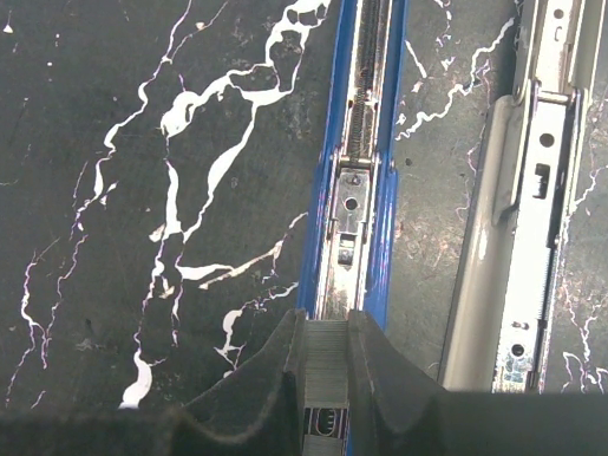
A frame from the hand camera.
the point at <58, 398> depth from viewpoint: 20.1cm
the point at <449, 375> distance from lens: 18.1cm
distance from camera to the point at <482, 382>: 17.3cm
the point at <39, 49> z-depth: 22.4cm
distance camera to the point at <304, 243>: 19.9cm
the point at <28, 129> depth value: 21.9cm
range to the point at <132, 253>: 20.6cm
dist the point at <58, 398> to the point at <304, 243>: 11.3cm
